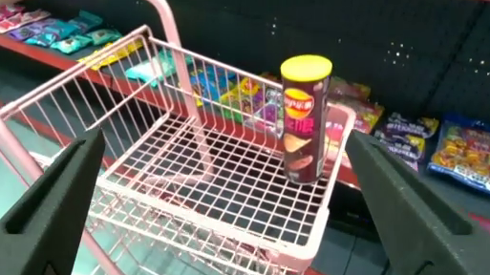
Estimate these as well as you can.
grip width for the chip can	60 mm
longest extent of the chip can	215 mm
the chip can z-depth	460 mm
